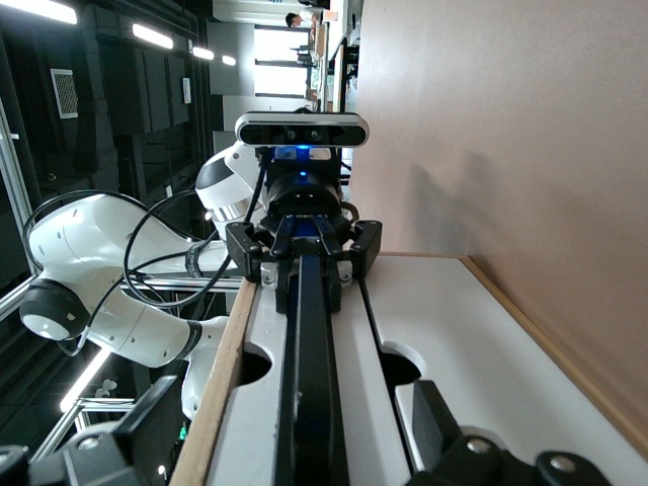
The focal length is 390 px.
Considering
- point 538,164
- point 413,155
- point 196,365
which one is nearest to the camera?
point 538,164

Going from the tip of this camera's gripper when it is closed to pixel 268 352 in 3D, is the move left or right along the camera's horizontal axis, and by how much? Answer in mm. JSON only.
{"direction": "left", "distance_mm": 22}

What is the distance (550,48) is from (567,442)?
0.24 meters

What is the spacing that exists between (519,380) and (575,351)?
48 millimetres

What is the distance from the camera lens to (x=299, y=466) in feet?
0.44

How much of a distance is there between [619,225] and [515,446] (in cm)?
12.3

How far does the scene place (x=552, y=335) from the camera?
250 mm

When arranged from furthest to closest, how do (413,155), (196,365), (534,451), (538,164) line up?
(196,365) > (413,155) > (538,164) > (534,451)

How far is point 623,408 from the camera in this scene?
193 mm

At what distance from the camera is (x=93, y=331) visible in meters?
0.65

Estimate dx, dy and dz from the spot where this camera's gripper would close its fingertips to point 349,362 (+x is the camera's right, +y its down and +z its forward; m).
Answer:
(0.024, 0.005, 0.052)

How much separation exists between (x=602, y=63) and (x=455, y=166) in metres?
0.21

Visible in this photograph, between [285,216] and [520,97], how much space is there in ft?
0.69

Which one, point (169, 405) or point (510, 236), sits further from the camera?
point (510, 236)

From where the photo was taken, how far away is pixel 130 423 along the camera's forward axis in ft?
0.38

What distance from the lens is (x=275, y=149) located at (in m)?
0.36

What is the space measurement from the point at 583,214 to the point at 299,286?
0.560ft

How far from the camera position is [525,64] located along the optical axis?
0.29 metres

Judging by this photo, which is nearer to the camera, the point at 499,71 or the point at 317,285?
the point at 317,285

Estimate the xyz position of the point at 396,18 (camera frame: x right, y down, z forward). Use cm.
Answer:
(13.2, -42.8, 73.7)

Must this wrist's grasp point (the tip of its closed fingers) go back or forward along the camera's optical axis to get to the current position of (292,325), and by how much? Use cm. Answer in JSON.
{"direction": "forward", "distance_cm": 6.8}

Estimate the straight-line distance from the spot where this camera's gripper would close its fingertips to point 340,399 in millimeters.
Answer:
33

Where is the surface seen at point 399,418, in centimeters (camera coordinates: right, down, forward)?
(3.4, 8.1, 18.1)

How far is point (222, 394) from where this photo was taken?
0.610 ft

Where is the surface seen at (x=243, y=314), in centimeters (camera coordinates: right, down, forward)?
(-5.4, 4.5, 25.3)

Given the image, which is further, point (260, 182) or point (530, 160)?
point (260, 182)

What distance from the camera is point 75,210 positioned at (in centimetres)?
51.2
